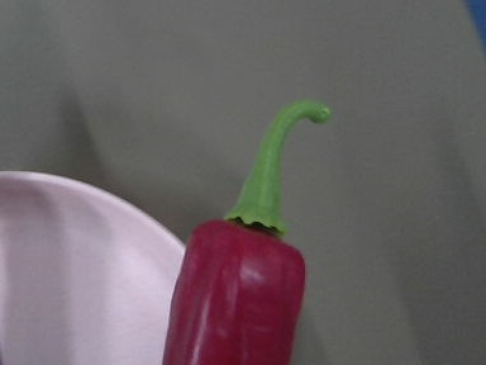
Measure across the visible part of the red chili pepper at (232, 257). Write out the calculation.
Real size ≈ 2.8 cm
Opposite edges: (187, 250), (304, 268)
Size in the image = sqrt((304 - 187)^2 + (268 - 250)^2) = 118 px
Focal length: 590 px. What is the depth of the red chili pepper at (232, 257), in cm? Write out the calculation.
Distance from the camera = focal length * real size / size in the image = 590 * 2.8 / 118 = 14.0 cm
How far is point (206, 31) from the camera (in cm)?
24.3
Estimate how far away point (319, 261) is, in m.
0.237
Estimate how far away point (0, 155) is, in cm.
26.6
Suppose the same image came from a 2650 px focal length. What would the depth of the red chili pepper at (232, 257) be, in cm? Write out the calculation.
Distance from the camera = focal length * real size / size in the image = 2650 * 2.8 / 118 = 62.9 cm
